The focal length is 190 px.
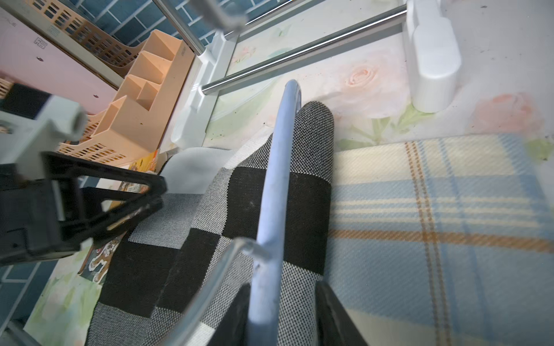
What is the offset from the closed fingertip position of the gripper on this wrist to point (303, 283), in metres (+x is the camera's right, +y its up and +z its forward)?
(0.018, -0.025, 0.056)

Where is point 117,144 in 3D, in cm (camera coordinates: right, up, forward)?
(-33.4, 6.8, 40.0)

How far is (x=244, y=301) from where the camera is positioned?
0.08 metres

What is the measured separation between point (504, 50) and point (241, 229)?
0.31 m

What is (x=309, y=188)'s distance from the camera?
17.7 centimetres

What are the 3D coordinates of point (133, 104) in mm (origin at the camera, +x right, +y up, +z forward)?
(-301, 144, 400)

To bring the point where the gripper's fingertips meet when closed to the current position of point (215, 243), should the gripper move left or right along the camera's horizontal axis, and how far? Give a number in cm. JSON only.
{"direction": "left", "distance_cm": 7.0}

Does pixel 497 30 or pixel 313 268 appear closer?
pixel 313 268

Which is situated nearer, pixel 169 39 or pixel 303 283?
pixel 303 283

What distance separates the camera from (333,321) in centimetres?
6.7

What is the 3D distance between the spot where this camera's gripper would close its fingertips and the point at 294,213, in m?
0.08

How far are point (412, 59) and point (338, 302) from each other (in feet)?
0.80

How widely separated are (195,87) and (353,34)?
0.29 m

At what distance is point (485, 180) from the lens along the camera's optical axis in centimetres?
13.9

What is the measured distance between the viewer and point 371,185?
0.18 m

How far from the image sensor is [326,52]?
1.048 ft

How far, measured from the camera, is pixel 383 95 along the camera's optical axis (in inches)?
9.32

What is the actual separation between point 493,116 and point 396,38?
6.21 inches

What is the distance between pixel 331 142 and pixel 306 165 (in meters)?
0.04

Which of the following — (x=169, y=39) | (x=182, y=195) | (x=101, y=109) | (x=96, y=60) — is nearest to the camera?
(x=182, y=195)

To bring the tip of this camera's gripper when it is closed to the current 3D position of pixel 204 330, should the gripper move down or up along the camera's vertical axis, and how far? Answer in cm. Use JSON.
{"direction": "down", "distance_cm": 7.2}

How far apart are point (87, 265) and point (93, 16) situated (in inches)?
25.94

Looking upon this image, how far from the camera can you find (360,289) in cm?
15.7

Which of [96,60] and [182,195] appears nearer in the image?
[182,195]

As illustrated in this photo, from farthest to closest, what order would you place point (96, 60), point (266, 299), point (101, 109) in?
point (101, 109)
point (96, 60)
point (266, 299)

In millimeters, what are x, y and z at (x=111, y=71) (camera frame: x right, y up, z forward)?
(-373, 223, 430)

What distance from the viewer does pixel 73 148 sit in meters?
0.44
